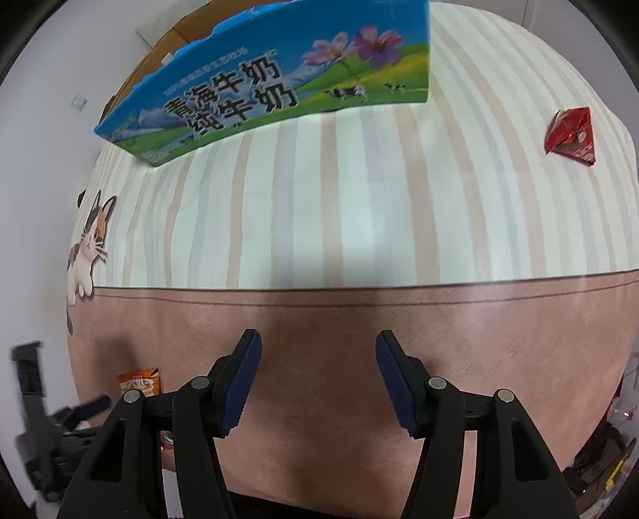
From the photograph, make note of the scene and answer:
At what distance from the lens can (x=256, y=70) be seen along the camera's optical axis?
0.448 feet

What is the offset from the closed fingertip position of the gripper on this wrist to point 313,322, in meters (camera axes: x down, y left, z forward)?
(-0.001, 0.004, 0.035)

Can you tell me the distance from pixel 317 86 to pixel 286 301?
0.560 ft

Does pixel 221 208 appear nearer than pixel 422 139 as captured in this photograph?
No

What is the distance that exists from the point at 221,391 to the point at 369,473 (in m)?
0.151

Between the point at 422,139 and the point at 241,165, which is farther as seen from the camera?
the point at 241,165

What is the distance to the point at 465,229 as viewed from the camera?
13.5cm

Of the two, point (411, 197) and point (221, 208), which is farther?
point (221, 208)

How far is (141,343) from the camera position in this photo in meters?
0.220

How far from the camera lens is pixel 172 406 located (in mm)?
60

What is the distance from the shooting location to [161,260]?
0.708 feet

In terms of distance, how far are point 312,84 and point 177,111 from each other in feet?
0.425

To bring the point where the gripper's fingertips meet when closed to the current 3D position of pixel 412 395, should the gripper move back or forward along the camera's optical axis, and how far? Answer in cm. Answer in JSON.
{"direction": "back", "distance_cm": 6.2}

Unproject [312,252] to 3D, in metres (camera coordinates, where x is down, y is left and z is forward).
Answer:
(-0.013, 0.004, 0.173)

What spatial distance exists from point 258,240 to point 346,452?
0.582 feet

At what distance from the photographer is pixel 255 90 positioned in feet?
0.519

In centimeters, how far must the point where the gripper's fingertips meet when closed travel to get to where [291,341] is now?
4.4

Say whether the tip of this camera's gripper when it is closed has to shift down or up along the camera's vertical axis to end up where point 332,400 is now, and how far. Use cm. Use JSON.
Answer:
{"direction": "down", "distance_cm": 5.4}

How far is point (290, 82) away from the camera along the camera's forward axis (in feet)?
0.497

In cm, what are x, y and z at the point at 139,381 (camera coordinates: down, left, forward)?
(12.3, 19.8, 19.9)

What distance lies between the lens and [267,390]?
0.168 metres

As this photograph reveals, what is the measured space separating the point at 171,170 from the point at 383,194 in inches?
9.39

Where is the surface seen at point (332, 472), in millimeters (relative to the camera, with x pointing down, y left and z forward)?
(159, -12, 145)

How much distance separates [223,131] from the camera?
0.681ft

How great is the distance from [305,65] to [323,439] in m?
0.277
